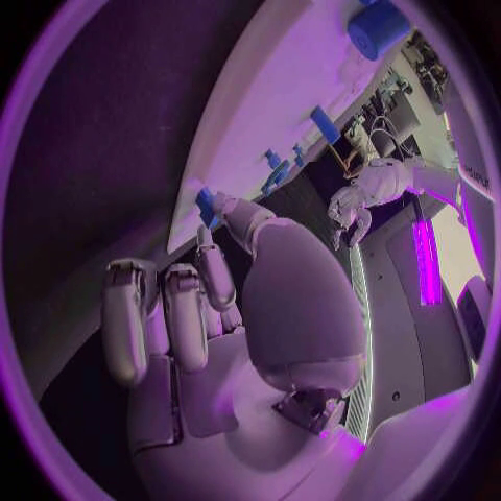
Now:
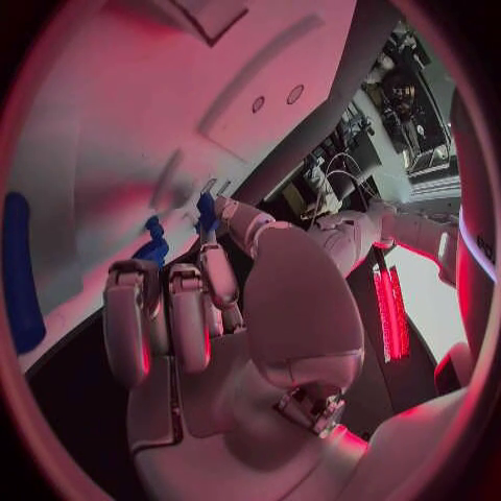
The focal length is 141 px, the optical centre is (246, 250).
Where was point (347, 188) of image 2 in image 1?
[388, 147]
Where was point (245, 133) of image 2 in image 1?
[338, 109]
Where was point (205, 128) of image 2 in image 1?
[331, 107]
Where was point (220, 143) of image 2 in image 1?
[331, 113]
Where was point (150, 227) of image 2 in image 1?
[295, 148]
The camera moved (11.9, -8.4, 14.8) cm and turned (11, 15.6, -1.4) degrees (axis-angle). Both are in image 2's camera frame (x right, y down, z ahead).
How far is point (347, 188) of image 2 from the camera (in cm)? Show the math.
In image 1: (388, 147)
Lens distortion: too large to triangulate
Depth by eye ≈ 109.1 cm
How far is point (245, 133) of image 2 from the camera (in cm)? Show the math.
In image 1: (338, 109)
Lens distortion: too large to triangulate
Depth by eye ≈ 11.2 cm
